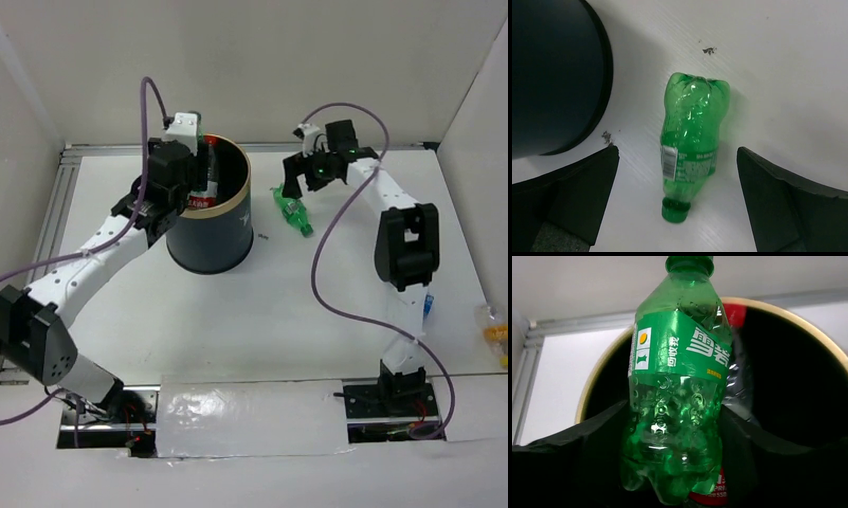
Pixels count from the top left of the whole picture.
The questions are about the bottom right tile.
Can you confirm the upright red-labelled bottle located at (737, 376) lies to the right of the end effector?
Yep
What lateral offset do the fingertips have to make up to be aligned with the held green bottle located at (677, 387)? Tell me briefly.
Estimate: 0.4 centimetres right.
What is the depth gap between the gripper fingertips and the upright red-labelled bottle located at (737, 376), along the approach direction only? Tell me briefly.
Approx. 4.1 centimetres.
